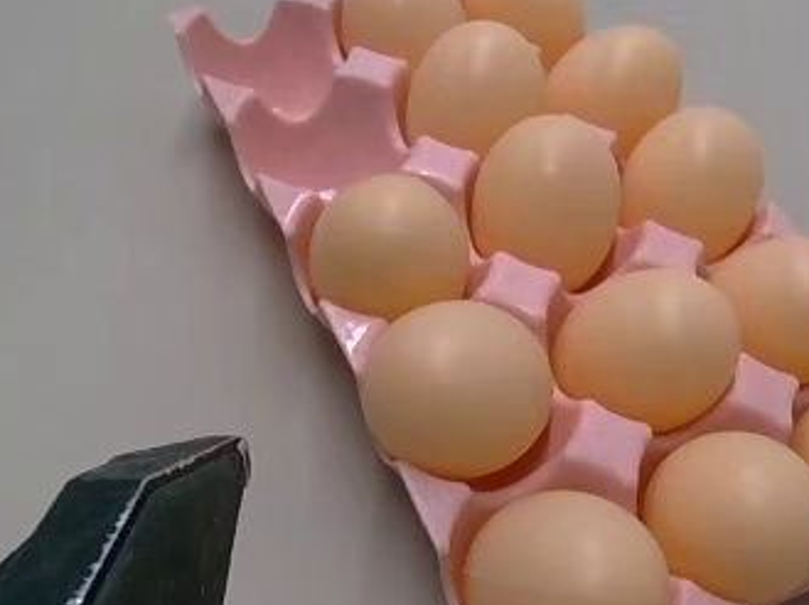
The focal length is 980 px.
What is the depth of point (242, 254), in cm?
27.7
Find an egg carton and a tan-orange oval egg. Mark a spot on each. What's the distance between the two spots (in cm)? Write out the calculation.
Egg carton: at (311, 116), depth ≈ 28.0 cm
Tan-orange oval egg: at (564, 571), depth ≈ 18.9 cm
Gap in the image plane ≈ 13.3 cm
Depth gap = 28.0 − 18.9 = 9.1 cm
Straight-line distance = √(gap in the image plane² + depth gap²) = √(13.3² + 9.1²) = 16.1 cm
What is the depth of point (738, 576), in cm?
20.3
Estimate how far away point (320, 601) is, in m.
0.22
